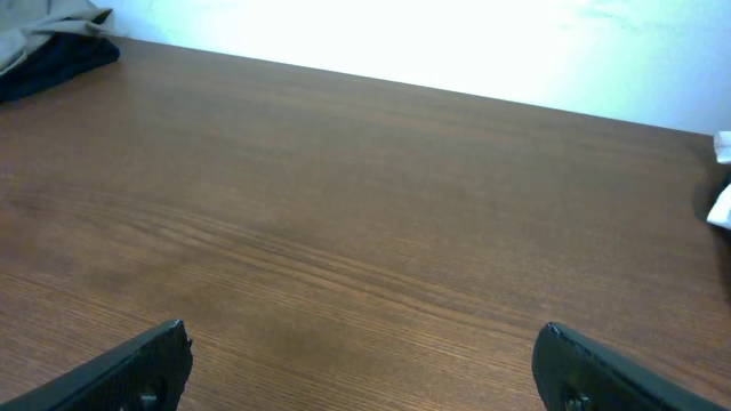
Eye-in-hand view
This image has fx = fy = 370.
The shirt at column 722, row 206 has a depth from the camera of 37.1 centimetres.
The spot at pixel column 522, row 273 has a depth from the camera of 31.3 centimetres.
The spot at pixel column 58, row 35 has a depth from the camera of 52.0 centimetres.
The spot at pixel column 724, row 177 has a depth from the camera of 44.9 centimetres.
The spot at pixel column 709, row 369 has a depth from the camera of 25.7 centimetres.
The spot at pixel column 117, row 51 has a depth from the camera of 60.9 centimetres.
